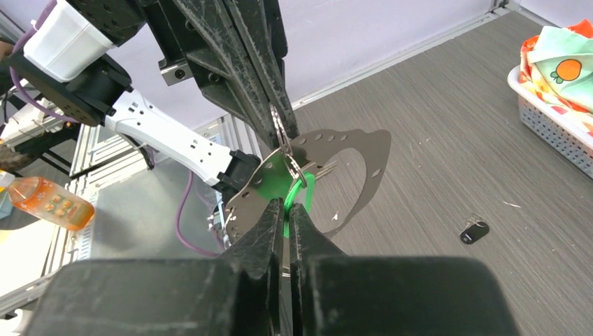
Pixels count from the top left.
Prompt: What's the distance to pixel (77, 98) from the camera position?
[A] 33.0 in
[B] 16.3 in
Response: [B] 16.3 in

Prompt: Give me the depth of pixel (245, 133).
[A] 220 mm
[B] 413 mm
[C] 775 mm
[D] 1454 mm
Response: [C] 775 mm

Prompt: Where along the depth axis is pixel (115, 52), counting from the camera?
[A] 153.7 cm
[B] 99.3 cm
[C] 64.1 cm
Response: [C] 64.1 cm

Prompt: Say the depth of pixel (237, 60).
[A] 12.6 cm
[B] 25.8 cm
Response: [A] 12.6 cm

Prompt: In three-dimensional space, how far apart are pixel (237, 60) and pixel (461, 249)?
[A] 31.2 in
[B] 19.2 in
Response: [B] 19.2 in

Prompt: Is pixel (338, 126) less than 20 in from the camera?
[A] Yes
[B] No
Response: [B] No

